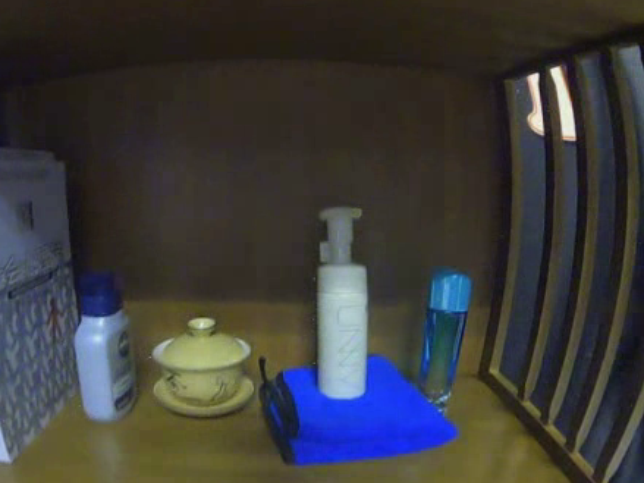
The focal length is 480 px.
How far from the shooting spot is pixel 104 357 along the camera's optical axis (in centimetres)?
32.4

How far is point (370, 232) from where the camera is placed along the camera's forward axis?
482 mm

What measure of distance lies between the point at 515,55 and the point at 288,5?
0.210 m

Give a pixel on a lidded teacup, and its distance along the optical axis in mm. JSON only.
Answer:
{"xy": [204, 366], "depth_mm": 344}

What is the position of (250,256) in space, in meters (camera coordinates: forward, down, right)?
(0.473, 0.016, -0.071)

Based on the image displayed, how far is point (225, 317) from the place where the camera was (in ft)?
1.556

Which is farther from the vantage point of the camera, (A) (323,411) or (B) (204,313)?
(B) (204,313)

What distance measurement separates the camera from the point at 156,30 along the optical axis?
34.7 centimetres

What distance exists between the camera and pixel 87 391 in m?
0.323

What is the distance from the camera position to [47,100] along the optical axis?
43.8 centimetres

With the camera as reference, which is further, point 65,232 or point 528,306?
point 528,306

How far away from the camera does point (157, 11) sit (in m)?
0.307

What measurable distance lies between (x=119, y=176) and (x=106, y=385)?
0.245 metres

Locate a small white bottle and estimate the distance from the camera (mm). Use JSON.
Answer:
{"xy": [104, 350], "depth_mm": 324}

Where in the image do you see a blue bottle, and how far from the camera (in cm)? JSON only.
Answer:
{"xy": [445, 333], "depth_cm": 39.4}

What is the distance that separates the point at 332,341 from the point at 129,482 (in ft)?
0.683

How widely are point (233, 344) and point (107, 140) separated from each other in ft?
0.885

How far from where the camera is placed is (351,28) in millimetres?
369

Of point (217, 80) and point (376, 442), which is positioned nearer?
point (376, 442)

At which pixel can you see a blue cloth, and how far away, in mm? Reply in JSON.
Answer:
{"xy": [361, 414], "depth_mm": 351}

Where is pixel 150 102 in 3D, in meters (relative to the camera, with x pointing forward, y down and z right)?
(0.451, -0.170, -0.160)

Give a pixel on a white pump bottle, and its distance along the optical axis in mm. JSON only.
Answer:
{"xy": [342, 311], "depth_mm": 394}
